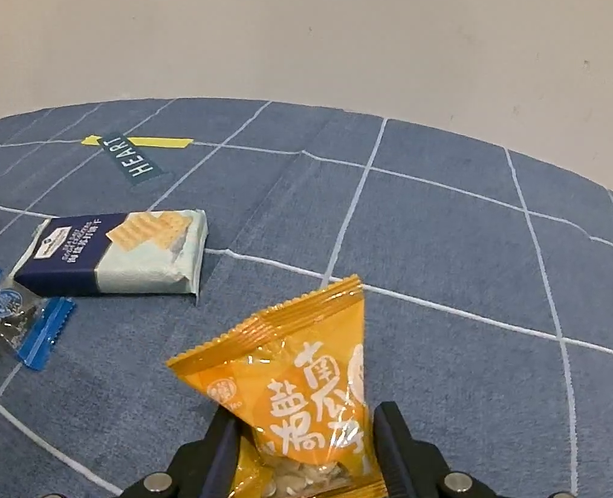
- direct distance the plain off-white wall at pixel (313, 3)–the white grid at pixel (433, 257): 11.4 inches
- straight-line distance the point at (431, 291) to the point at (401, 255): 1.1 inches
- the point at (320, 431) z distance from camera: 3.7 inches
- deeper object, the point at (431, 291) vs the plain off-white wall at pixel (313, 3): The plain off-white wall at pixel (313, 3)
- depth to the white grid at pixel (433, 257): 7.7 inches
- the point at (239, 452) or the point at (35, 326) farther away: The point at (35, 326)
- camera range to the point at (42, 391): 4.8 inches
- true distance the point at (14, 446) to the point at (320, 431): 5.0 inches
